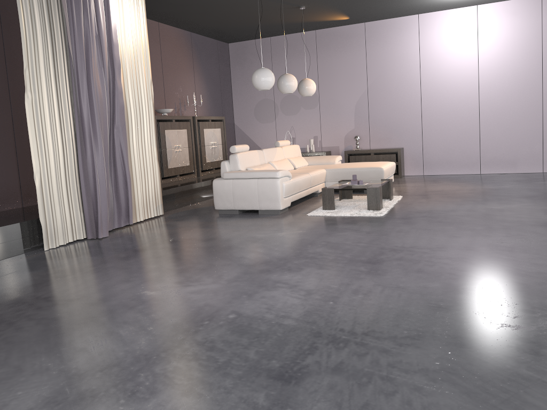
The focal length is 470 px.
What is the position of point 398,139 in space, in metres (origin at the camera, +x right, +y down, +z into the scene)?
(2.42, -0.82, 9.16)

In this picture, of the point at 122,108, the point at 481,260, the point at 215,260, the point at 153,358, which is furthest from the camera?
the point at 122,108

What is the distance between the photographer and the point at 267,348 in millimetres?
2175

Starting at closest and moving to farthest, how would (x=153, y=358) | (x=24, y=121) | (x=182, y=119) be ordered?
(x=153, y=358), (x=24, y=121), (x=182, y=119)

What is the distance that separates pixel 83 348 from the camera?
7.55 feet

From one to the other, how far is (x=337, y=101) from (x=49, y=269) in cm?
691

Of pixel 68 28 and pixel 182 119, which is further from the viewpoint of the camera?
pixel 182 119

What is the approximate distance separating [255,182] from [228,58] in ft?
17.7

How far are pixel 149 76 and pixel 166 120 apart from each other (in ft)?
6.01

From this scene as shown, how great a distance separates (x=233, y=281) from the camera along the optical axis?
3215 mm

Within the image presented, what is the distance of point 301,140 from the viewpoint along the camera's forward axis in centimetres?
994

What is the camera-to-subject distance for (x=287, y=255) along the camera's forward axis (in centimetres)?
379

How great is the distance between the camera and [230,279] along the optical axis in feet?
10.7

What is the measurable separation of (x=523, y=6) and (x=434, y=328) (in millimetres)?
7714

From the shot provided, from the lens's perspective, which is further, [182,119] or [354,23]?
[354,23]

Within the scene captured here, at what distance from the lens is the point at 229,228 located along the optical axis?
506 cm

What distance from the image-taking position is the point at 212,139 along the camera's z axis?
888cm

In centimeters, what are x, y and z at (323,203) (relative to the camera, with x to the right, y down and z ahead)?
(61, 27, 577)

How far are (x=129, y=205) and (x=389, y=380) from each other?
4.14 m

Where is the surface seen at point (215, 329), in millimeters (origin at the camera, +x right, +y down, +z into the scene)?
(-301, 760, 2437)

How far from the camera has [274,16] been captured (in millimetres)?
8241

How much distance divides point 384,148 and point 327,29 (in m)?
2.64

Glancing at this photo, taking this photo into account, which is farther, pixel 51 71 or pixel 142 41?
pixel 142 41
